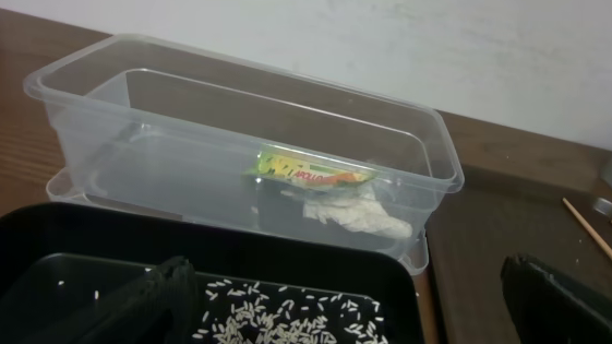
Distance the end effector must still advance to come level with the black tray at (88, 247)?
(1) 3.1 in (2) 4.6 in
2
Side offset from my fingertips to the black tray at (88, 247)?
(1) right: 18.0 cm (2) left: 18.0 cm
2
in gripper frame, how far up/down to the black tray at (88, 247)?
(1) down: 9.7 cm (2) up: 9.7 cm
1
